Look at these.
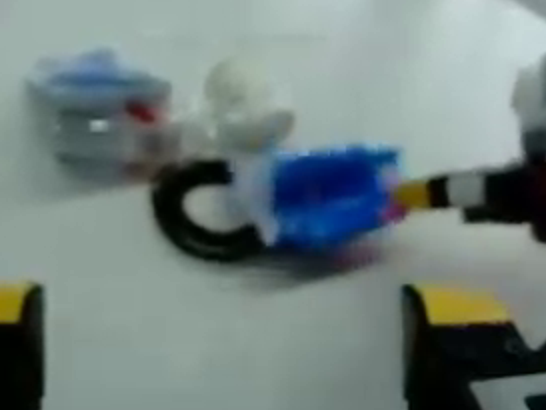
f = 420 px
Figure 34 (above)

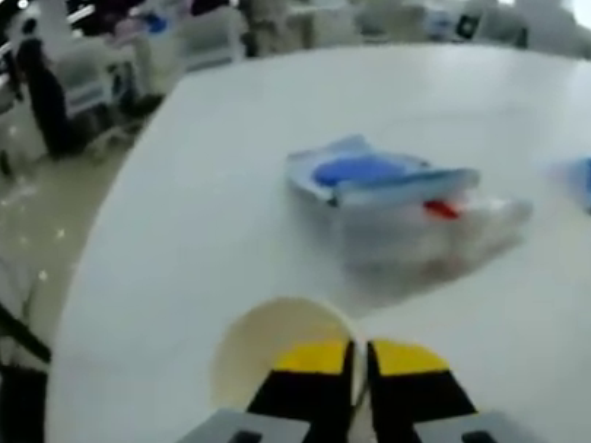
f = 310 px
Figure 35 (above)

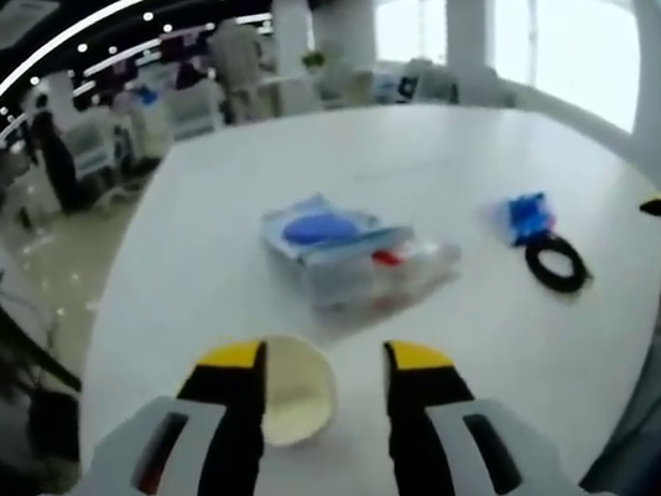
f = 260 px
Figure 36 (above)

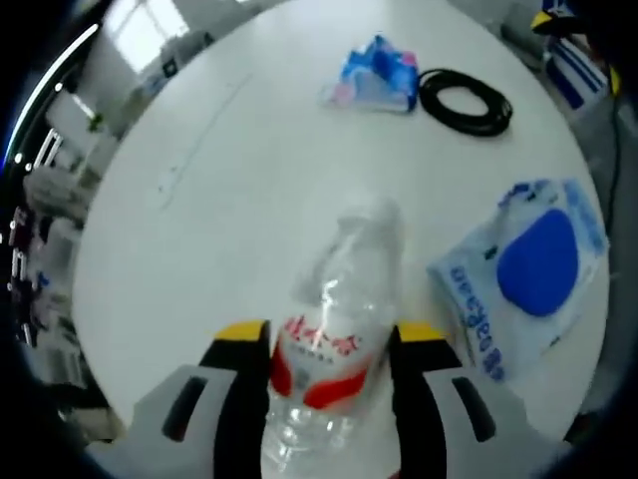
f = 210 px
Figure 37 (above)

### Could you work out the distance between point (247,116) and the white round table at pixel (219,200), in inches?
4.8

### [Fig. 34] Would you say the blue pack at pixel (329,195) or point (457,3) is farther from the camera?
point (457,3)

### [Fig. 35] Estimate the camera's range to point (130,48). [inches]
102.7

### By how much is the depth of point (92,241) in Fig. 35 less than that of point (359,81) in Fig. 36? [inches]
85.8

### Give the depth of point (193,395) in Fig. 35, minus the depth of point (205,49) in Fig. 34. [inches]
-14.8

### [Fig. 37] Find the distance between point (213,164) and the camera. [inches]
8.1

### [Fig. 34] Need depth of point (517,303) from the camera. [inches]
13.6

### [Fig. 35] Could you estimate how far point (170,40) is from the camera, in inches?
154.8

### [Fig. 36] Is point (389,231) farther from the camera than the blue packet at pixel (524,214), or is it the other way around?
blue packet at pixel (524,214)

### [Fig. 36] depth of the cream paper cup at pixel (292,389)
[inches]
7.4

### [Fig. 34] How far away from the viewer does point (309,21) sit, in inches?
29.1

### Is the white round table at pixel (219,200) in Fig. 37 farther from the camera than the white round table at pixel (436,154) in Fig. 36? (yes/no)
No.

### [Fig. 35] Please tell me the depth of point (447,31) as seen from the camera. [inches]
86.1

